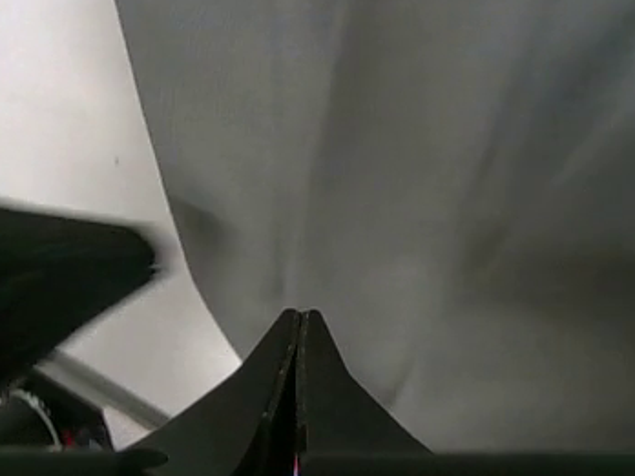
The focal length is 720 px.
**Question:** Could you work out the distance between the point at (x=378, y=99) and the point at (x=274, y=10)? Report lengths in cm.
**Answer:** about 4.8 centimeters

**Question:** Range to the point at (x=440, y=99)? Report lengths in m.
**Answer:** about 0.230 meters

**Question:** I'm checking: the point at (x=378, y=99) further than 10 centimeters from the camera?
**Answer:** yep

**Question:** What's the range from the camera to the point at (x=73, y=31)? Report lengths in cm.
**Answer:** about 35.4 centimeters

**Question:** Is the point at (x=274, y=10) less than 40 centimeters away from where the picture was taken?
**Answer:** yep

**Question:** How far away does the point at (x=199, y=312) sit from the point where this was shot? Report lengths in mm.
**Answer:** about 412 millimeters

